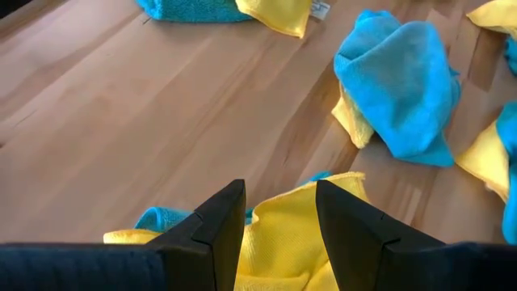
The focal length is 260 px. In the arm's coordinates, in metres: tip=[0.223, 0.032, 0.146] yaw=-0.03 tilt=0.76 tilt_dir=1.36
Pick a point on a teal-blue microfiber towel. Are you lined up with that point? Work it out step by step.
Teal-blue microfiber towel: at (396, 75)
Going straight down, the gripper lands at: (243, 229)
Offset right in the image ~ 0.152 m
Offset up in the image ~ 0.154 m
Image right, in the arm's axes = (cos(yaw), sin(yaw)) = (cos(-0.03), sin(-0.03)) = (1.000, -0.030)
Image up, in the arm's axes = (-sin(yaw), cos(yaw)) = (0.030, 1.000)
Move = offset right * image right + offset up * image up = 0.152 * (1.000, -0.030) + 0.154 * (0.030, 1.000) = (0.157, 0.149) m
Target = tip + move = (0.223, 0.032) + (0.157, 0.149) = (0.380, 0.181) m
Distance to move = sqrt(0.157**2 + 0.149**2) = 0.216 m
Lined up (within 0.02 m)? 0.216 >= 0.02, so no
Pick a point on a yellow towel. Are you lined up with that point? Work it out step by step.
Yellow towel: at (284, 263)
Going straight down, the gripper lands at: (243, 229)
Offset right in the image ~ 0.033 m
Offset up in the image ~ -0.030 m
Image right, in the arm's axes = (cos(yaw), sin(yaw)) = (cos(-0.03), sin(-0.03)) = (1.000, -0.030)
Image up, in the arm's axes = (-sin(yaw), cos(yaw)) = (0.030, 1.000)
Move = offset right * image right + offset up * image up = 0.033 * (1.000, -0.030) + (-0.030) * (0.030, 1.000) = (0.032, -0.031) m
Target = tip + move = (0.223, 0.032) + (0.032, -0.031) = (0.255, 0.001) m
Distance to move = sqrt(0.032**2 + (-0.031)**2) = 0.045 m
Lined up (within 0.02 m)? 0.045 >= 0.02, so no
